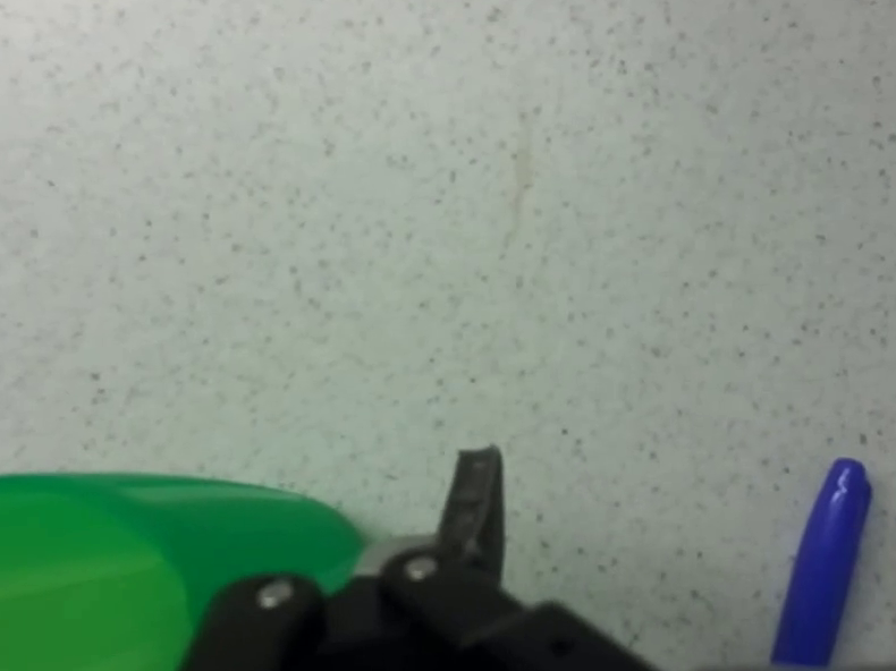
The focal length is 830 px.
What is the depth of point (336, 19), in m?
0.208
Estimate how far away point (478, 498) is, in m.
0.137
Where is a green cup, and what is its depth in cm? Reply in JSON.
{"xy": [26, 596], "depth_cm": 12.1}
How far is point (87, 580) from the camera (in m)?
0.122
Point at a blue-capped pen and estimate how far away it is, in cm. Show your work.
Location: (822, 568)
Edges: (796, 557), (854, 571)
Size in the image = √((854 - 796)² + (571 - 557)²) = 60 px
Real size ≈ 1.3 cm
Depth = focal length · real size / size in the image = 830 · 1.3 / 60 = 18.0 cm
